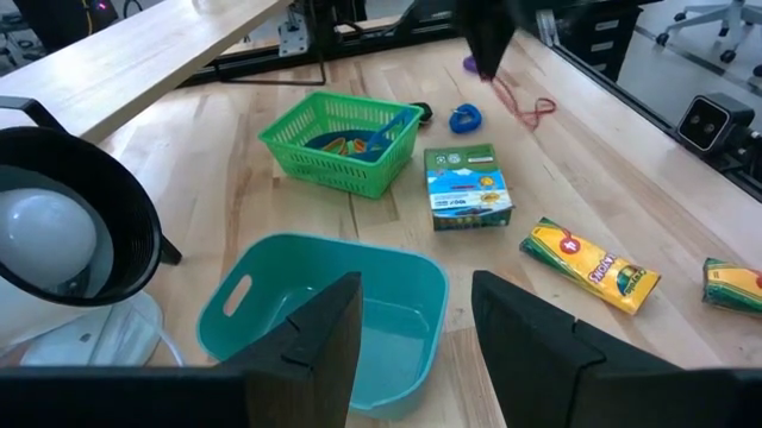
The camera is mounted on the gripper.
Where along the depth axis is the yellow crayon packet near x=623, y=283, counting from the camera? Answer in metres.
0.279

narrower than 0.14 m, the crayon box? Yes or no?
yes

Before the grasp: does the yellow crayon packet near x=623, y=283 fit within a 0.053 m grip aperture? Yes or no?
yes

From the camera, how far is the teal bin near x=292, y=263? Answer in metres.
0.308

Please estimate how far the crayon box near x=469, y=200 lies from the teal bin near x=292, y=263. Answer in metres.
0.165

